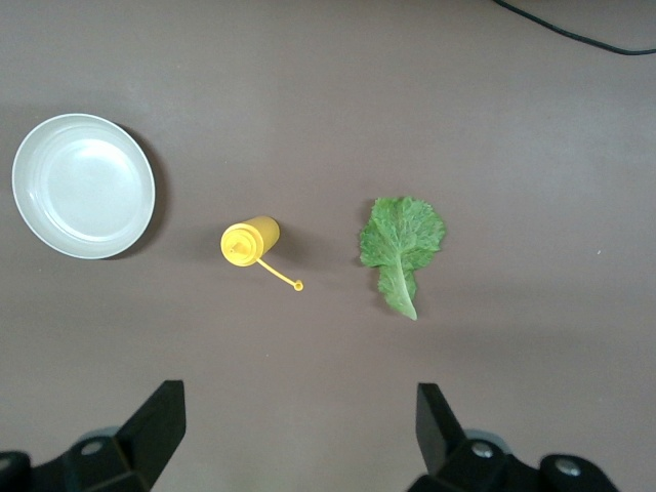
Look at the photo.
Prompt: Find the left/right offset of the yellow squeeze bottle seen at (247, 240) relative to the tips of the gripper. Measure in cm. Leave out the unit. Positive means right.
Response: -7.5

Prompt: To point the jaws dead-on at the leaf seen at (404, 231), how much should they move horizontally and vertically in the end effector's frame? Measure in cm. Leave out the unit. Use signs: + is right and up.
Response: (11.7, 3.7)

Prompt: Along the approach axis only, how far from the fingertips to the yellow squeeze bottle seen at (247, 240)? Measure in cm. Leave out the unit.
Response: 26.7

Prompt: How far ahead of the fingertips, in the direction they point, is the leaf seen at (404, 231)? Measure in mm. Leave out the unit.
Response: 396

